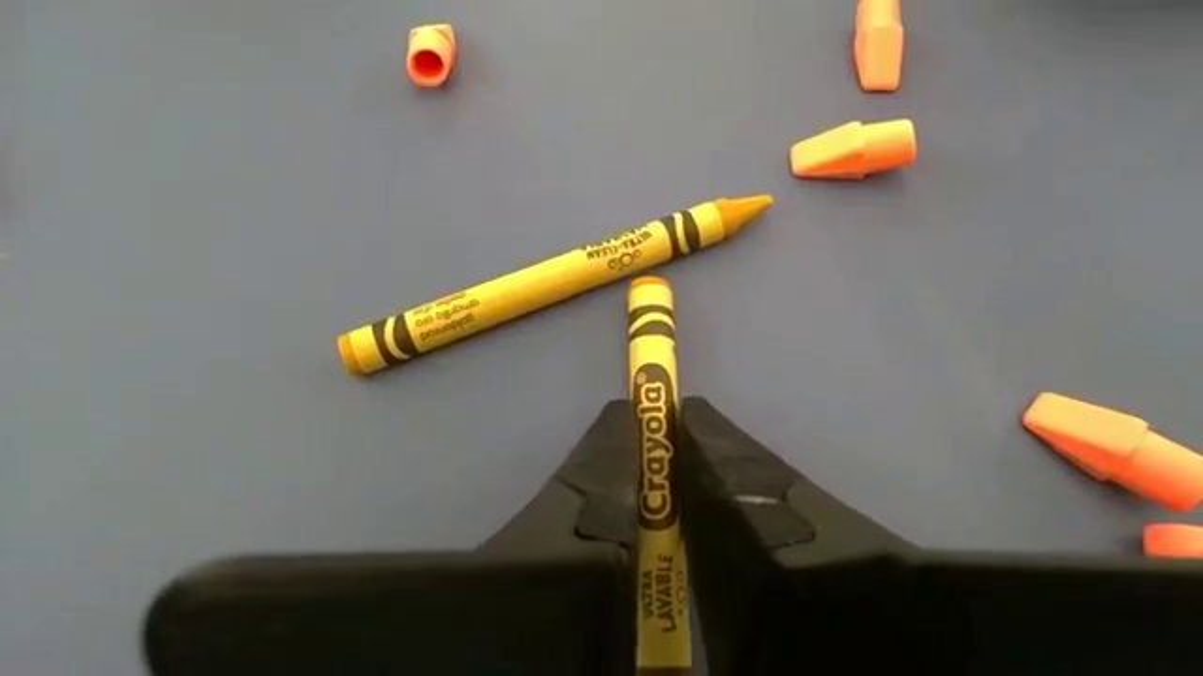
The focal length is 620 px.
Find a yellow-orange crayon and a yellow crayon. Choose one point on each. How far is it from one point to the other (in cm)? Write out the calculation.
Yellow-orange crayon: at (653, 402), depth ~ 10.8 cm
Yellow crayon: at (555, 282), depth ~ 12.0 cm
Offset across the image ~ 2.9 cm
Depth offset = 12.0 - 10.8 = 1.2 cm
Distance = sqrt(offset across the image**2 + depth offset**2) = sqrt(2.9**2 + 1.2**2) = 3.1 cm
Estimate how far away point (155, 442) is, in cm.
11.4
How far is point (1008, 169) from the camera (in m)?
0.137
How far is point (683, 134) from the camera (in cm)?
14.4
